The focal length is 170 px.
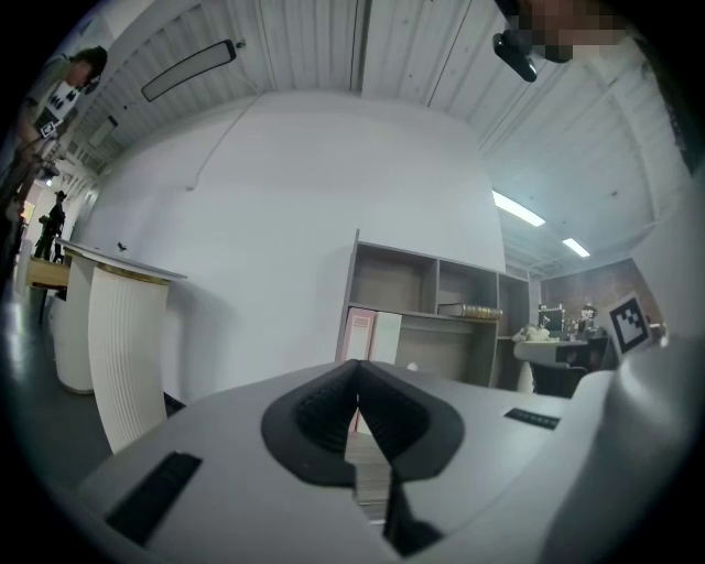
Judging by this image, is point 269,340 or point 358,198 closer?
point 269,340

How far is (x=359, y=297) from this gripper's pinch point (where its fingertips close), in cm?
54.8

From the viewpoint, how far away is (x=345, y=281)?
0.68 meters

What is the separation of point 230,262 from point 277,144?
0.77 metres

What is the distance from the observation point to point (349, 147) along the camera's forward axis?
2.684 ft

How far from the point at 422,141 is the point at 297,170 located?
2.772 feet

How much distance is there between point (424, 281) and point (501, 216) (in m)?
2.90

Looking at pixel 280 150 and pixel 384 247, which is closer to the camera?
pixel 384 247

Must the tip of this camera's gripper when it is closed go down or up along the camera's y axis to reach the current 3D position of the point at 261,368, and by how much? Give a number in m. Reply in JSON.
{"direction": "down", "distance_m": 0.308}

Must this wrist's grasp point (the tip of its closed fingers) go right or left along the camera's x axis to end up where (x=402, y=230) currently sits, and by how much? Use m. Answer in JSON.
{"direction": "right", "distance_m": 0.212}

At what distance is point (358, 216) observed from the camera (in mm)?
735

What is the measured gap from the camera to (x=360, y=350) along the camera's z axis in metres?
0.38

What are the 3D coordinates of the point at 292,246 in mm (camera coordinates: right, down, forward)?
(-272, -151, 688)

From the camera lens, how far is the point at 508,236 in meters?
2.62

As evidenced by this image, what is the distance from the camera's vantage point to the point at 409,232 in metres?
0.74

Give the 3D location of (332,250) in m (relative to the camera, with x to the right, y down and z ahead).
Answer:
(-0.098, -0.130, 0.696)

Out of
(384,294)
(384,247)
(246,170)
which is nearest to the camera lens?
(384,247)

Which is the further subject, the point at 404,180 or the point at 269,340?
the point at 404,180

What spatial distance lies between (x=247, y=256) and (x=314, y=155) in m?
0.66

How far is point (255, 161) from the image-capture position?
76.3cm

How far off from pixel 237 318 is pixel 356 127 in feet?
4.28

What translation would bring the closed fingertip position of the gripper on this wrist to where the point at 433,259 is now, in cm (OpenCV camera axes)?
(28.0, -13.3, 46.8)

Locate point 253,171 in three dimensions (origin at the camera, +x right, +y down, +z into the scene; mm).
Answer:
(-568, -617, 749)

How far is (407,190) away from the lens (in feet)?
2.58

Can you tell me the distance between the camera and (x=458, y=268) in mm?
616

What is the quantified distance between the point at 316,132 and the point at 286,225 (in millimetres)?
700

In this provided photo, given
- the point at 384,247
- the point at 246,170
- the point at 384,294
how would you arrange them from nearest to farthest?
the point at 384,247, the point at 384,294, the point at 246,170
